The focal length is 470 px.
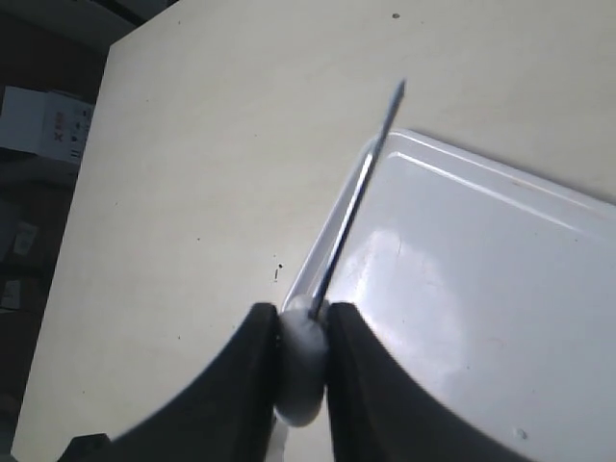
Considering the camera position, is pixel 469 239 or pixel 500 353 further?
pixel 469 239

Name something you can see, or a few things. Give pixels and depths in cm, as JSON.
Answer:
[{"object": "white labelled box", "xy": [43, 126], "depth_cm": 137.4}]

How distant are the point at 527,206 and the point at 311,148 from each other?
20.3cm

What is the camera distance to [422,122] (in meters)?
0.354

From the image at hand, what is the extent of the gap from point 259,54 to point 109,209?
1.137ft

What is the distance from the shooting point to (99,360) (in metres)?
0.611

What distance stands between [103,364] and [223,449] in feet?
2.023

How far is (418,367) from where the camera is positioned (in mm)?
304

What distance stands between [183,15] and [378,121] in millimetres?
448

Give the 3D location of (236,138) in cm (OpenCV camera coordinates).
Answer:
(-7.7, -8.0, 52.2)

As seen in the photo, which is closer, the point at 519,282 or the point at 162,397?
the point at 519,282

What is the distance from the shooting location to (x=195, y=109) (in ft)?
1.971

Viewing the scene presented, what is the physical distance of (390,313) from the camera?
0.328 metres

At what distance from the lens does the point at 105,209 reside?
28.31 inches

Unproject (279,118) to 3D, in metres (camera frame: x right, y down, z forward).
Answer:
(-0.027, -0.092, 0.476)

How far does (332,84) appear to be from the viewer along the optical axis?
0.434 meters

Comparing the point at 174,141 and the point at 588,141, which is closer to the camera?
the point at 588,141

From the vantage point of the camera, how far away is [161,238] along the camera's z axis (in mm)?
580
